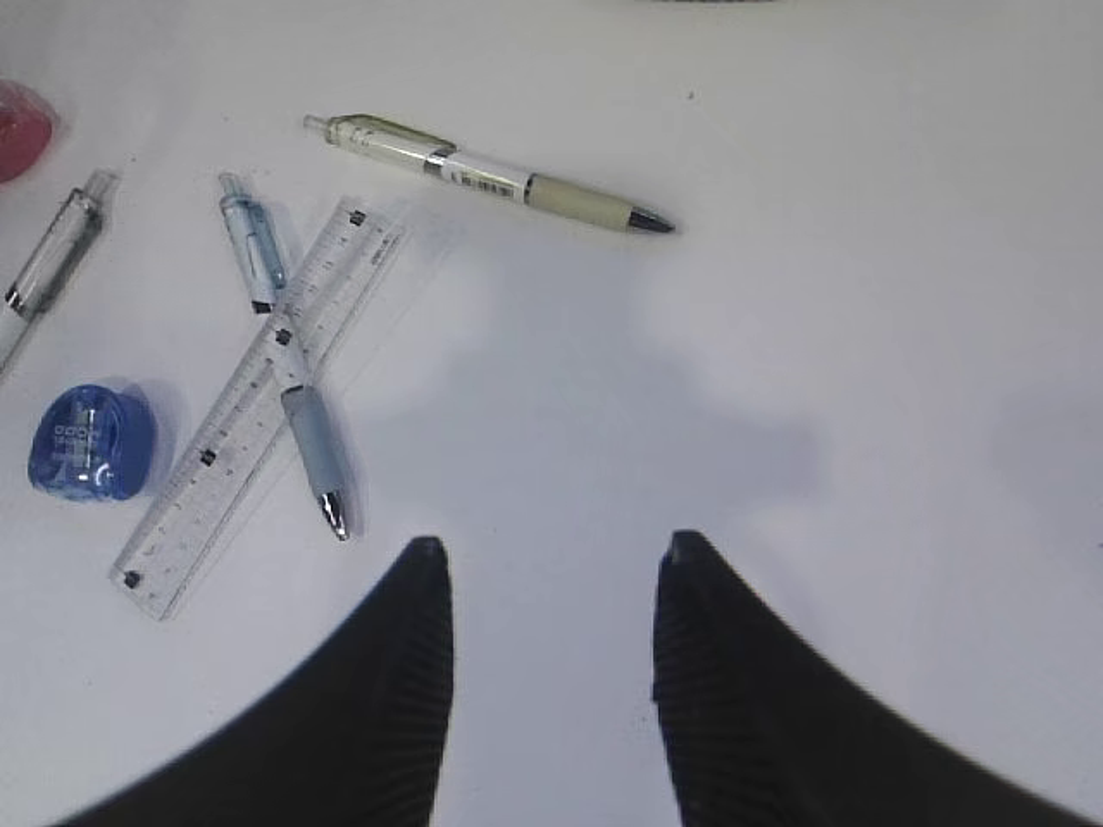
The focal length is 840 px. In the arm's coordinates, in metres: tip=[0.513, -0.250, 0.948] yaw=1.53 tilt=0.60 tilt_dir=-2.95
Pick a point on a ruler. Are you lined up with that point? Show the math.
Ruler: at (261, 409)
Where the gripper would land if lowered vertically: (612, 532)
Error right in the picture ≈ -0.125 m
Error up in the picture ≈ 0.044 m
Picture right, in the arm's axes = (cos(yaw), sin(yaw)) = (cos(1.53), sin(1.53)) = (0.041, 0.999)
Picture up, in the arm's axes = (-sin(yaw), cos(yaw)) = (-0.999, 0.041)
Move = error right × picture right + error up × picture up = -0.125 × (0.041, 0.999) + 0.044 × (-0.999, 0.041) = (-0.049, -0.123) m
Target = tip + move = (0.513, -0.250) + (-0.049, -0.123) = (0.464, -0.373) m
Distance to move = √((-0.049)² + (-0.123)²) = 0.132 m
Lined up (within 0.02 m)? 0.132 ≥ 0.02, so no
